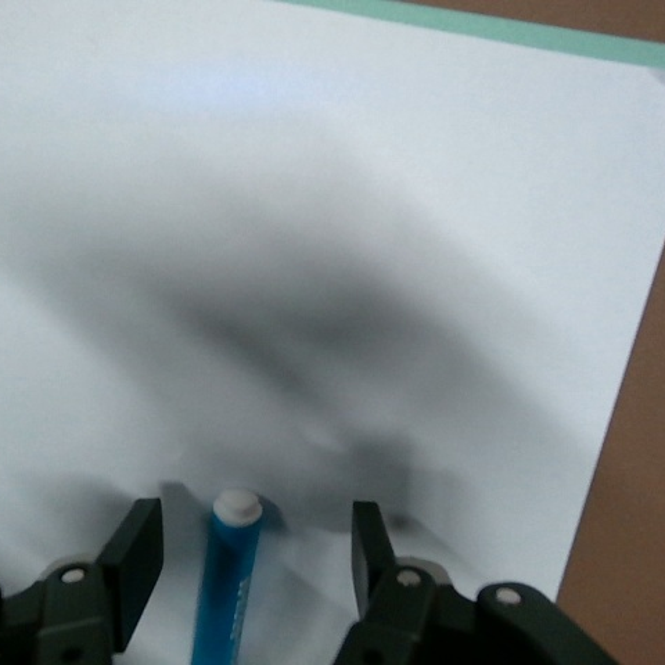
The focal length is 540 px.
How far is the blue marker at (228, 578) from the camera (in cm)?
17.2
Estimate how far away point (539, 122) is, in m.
0.146
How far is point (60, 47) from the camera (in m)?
0.147
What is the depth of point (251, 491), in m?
0.171
